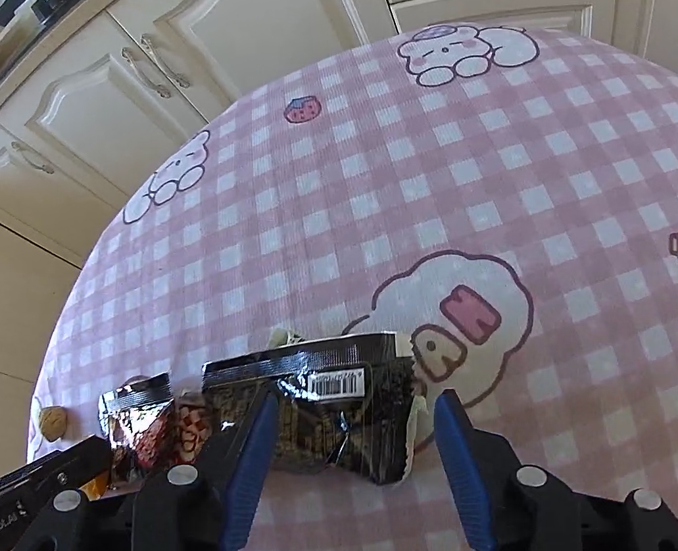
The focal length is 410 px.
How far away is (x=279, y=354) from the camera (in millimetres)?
142

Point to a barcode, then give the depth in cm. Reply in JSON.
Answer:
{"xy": [338, 383], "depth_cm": 12.9}

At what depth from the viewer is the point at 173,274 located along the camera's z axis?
210mm

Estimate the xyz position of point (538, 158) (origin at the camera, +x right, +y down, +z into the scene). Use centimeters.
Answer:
(8.8, -5.3, 15.9)

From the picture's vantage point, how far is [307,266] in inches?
7.11

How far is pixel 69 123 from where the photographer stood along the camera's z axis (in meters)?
0.669

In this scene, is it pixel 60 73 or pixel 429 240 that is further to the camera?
pixel 60 73

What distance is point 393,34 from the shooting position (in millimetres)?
588

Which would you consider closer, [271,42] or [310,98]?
[310,98]

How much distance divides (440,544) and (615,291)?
115 millimetres

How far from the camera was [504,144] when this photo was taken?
0.550 feet

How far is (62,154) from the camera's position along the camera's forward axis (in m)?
0.748

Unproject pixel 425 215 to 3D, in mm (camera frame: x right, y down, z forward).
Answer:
(37, -26, 169)

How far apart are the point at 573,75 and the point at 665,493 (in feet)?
0.649

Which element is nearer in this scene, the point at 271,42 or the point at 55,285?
the point at 271,42

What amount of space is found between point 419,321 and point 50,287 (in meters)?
1.358

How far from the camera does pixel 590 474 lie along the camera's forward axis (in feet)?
0.355

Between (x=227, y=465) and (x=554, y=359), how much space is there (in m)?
0.114

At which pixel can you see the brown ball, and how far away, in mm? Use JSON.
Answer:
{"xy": [51, 420], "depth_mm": 197}
